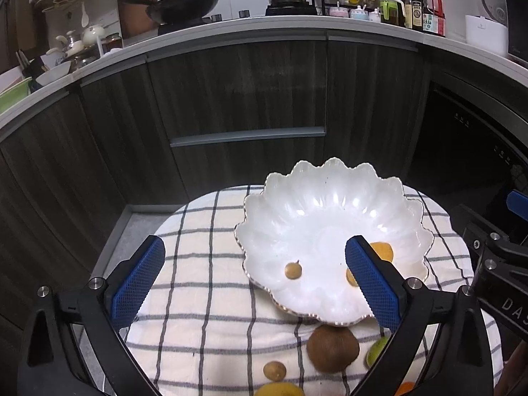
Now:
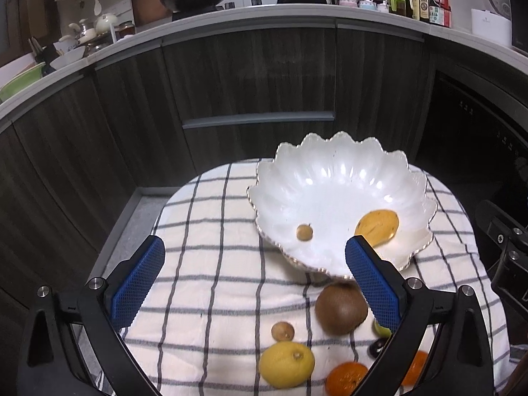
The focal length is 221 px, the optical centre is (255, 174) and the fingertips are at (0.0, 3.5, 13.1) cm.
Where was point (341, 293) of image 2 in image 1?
[332, 335]
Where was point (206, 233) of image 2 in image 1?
[194, 269]
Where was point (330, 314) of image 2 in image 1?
[322, 356]
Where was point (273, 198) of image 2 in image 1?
[262, 233]
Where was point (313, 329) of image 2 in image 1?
[305, 366]
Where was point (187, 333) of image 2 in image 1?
[180, 370]
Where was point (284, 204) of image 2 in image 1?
[274, 239]
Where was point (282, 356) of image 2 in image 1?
out of view
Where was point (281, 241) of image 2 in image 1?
[269, 283]
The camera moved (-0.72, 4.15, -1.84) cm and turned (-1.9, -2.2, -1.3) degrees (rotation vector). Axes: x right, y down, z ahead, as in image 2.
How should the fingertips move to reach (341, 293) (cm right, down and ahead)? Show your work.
Same point in image 1: (332, 335)
Lens distortion: too large to triangulate
Estimated depth ≈ 20.0 cm
Right of the camera ≈ 9.3 cm
Down from the camera ≈ 12.8 cm
Offset = (right, down, depth) - fingertips = (9.3, 12.8, 20.0) - (0.0, 3.5, 13.1) = (9.3, 9.3, 6.9) cm
Between the fingers? no
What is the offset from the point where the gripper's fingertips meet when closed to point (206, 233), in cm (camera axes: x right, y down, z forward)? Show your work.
Same point in image 1: (194, 269)
Lens distortion: too large to triangulate
Estimated depth ≈ 34.0 cm
Right of the camera ≈ -7.8 cm
Down from the camera ≈ 9.5 cm
Offset = (right, down, depth) - fingertips = (-7.8, 9.5, 34.0) - (0.0, 3.5, 13.1) = (-7.8, 6.0, 20.9) cm
Between the fingers? no
